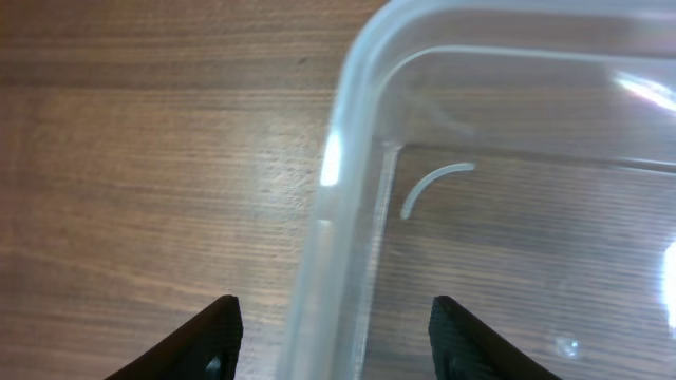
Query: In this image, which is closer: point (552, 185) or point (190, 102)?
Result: Point (552, 185)
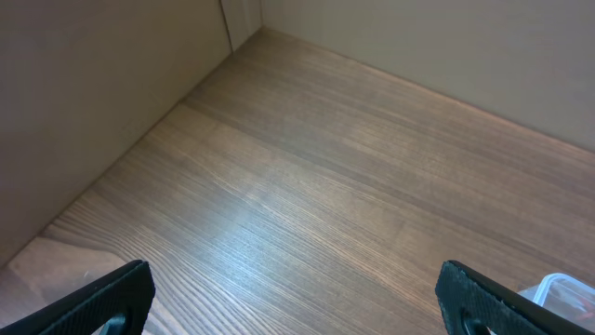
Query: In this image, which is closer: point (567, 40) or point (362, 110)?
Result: Point (567, 40)
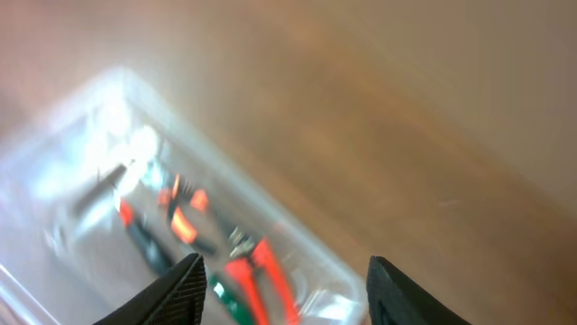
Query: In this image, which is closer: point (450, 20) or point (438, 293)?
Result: Point (438, 293)
